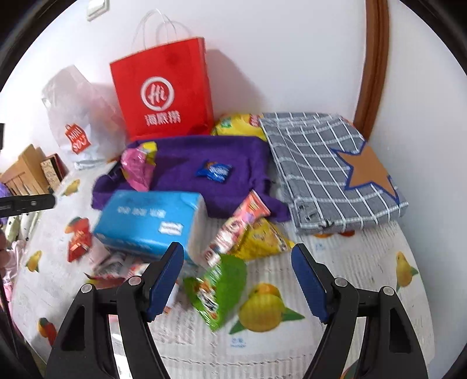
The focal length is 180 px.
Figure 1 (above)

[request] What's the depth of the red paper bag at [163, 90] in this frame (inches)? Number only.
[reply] 12.8
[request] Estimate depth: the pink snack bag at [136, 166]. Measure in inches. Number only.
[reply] 12.0
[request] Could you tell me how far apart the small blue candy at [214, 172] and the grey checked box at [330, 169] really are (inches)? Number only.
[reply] 9.0
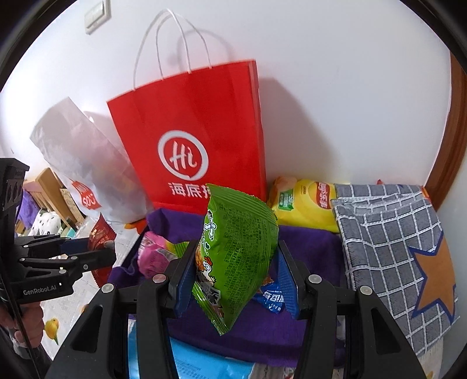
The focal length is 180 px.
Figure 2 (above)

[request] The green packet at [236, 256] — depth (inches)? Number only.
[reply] 3.4
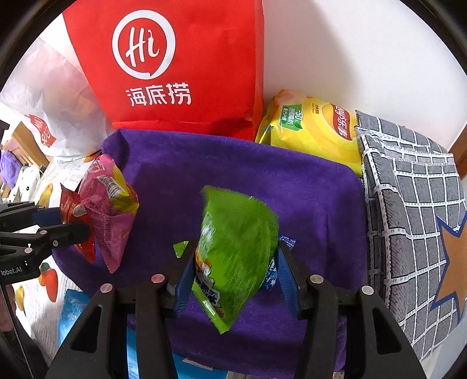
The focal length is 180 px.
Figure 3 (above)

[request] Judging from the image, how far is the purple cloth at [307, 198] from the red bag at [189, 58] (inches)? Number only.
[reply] 7.0
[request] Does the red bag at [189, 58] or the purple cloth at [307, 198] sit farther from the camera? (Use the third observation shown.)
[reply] purple cloth
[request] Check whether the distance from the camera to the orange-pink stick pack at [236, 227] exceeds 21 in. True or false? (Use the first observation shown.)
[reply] False
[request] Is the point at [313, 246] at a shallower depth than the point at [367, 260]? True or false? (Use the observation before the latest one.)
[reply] False
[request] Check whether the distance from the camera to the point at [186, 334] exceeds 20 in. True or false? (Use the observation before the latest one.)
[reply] False
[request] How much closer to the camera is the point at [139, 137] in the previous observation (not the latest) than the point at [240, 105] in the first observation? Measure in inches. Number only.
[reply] 8.9
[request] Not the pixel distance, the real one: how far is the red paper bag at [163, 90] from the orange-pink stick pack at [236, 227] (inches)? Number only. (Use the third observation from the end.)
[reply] 13.2
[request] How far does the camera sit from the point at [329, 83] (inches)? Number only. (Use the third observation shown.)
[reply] 7.9
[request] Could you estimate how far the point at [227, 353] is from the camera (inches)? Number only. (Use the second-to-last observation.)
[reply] 6.2
